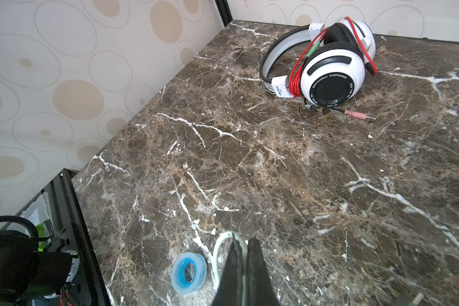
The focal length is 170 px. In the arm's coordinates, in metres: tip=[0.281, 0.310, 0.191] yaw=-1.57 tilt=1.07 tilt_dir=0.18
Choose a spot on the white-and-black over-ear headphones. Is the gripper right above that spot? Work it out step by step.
White-and-black over-ear headphones: pixel (328, 78)
Spot straight below the gripper: (283, 261)
Gap right in the picture ≈ 0.107 m
Gap up in the picture ≈ 0.224 m
Picture right, in the arm's axes = (cos(yaw), sin(yaw)) = (cos(-1.57), sin(-1.57)) = (0.001, -1.000)
Picture up, in the arm's axes = (-sin(yaw), cos(yaw)) = (1.000, 0.001)
Move = gap right × picture right + gap up × picture up = 0.107 × (0.001, -1.000) + 0.224 × (1.000, 0.001) = (0.224, -0.107) m
Target = tip + move = (0.281, 0.310) + (0.224, -0.107) = (0.505, 0.203) m
Distance to move = √(0.224² + (-0.107)²) = 0.248 m
Lined up (within 0.02 m)? 0.248 ≥ 0.02, so no
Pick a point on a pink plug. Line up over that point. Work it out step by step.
Pink plug: pixel (356, 114)
Spot straight below the gripper: (283, 261)
Gap right in the picture ≈ 0.152 m
Gap up in the picture ≈ 0.203 m
Picture right, in the arm's axes = (cos(yaw), sin(yaw)) = (cos(-1.57), sin(-1.57)) = (0.001, -1.000)
Picture up, in the arm's axes = (-sin(yaw), cos(yaw)) = (1.000, 0.001)
Move = gap right × picture right + gap up × picture up = 0.152 × (0.001, -1.000) + 0.203 × (1.000, 0.001) = (0.203, -0.152) m
Target = tip + move = (0.281, 0.310) + (0.203, -0.152) = (0.484, 0.158) m
Distance to move = √(0.203² + (-0.152)²) = 0.254 m
Lined up before the move (within 0.02 m)? 0.254 ≥ 0.02, so no
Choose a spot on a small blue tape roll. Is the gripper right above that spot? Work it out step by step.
Small blue tape roll: pixel (183, 287)
Spot straight below the gripper: (283, 261)
Gap right in the picture ≈ -0.144 m
Gap up in the picture ≈ -0.029 m
Picture right, in the arm's axes = (cos(yaw), sin(yaw)) = (cos(-1.57), sin(-1.57)) = (0.001, -1.000)
Picture up, in the arm's axes = (-sin(yaw), cos(yaw)) = (1.000, 0.001)
Move = gap right × picture right + gap up × picture up = -0.144 × (0.001, -1.000) + (-0.029) × (1.000, 0.001) = (-0.029, 0.144) m
Target = tip + move = (0.281, 0.310) + (-0.029, 0.144) = (0.252, 0.454) m
Distance to move = √((-0.029)² + 0.144²) = 0.147 m
Lined up (within 0.02 m)? 0.147 ≥ 0.02, so no
